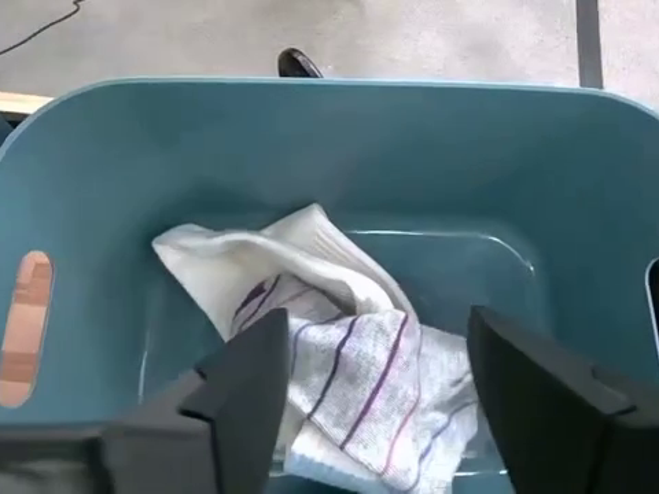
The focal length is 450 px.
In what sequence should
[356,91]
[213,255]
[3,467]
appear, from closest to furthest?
[3,467], [356,91], [213,255]

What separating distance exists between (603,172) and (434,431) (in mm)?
147

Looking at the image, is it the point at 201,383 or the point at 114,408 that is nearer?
the point at 201,383

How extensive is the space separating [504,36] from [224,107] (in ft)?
4.600

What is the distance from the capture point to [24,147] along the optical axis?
17.4cm

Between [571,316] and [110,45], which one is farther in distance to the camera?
[110,45]

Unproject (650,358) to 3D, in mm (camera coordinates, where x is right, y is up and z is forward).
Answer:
(141, -49, 188)

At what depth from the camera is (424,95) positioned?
175 millimetres

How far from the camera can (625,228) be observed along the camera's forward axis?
0.674ft

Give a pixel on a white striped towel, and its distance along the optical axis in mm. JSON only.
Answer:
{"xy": [335, 358], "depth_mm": 210}

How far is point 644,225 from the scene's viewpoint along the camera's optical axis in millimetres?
194

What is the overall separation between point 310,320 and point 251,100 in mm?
108

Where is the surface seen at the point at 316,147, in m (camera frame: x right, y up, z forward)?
(-0.006, 0.047, 0.211)

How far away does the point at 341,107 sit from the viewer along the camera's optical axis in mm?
184

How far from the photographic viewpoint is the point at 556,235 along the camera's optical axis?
24.9 centimetres

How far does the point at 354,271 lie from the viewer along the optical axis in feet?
0.777

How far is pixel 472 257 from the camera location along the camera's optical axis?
274mm

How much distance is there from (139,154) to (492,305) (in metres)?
0.212
